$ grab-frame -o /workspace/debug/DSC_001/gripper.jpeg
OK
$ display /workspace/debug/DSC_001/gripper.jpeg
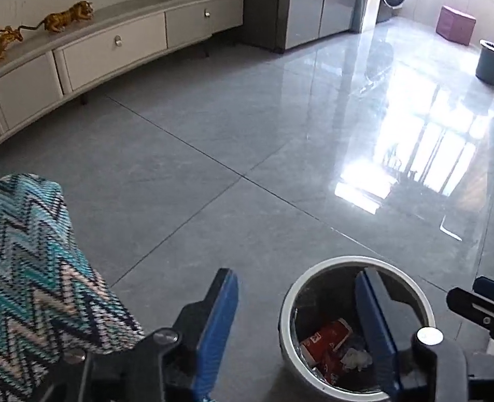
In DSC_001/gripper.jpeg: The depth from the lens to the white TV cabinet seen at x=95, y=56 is 48.7in.
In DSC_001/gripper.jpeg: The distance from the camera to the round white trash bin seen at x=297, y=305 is 18.8in.
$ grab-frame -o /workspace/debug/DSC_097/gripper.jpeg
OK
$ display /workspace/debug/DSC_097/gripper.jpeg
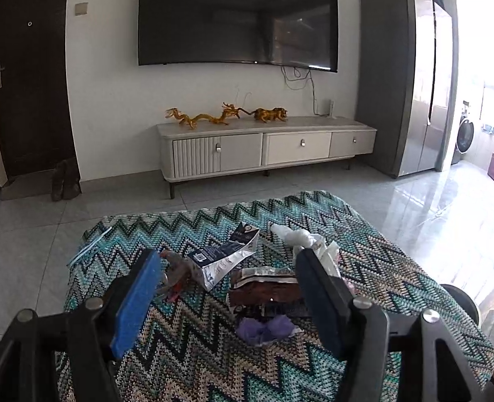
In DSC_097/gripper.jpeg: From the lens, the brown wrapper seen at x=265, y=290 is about 12.3in away.
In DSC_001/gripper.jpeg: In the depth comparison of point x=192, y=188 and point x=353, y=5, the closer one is point x=192, y=188.
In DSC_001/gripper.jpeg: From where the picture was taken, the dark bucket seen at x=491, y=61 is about 65.5in away.
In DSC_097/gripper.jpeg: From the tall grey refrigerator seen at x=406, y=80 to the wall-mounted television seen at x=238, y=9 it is 56.8in.
